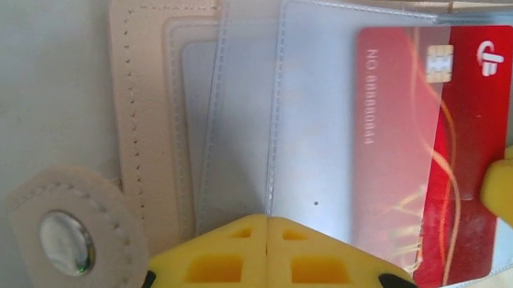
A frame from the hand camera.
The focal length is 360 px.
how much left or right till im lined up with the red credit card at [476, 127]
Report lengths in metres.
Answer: 0.066 metres to the right, roughly.
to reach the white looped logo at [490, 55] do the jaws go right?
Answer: Yes.
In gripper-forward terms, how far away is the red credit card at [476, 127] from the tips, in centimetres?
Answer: Around 3.0 centimetres forward.
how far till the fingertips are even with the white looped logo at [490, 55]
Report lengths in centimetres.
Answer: About 3.7 centimetres, forward only.
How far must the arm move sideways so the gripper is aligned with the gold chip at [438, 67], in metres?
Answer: For the gold chip at [438, 67]: 0.050 metres to the right.
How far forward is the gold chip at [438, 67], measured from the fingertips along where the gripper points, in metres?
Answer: That'd be 0.030 metres.
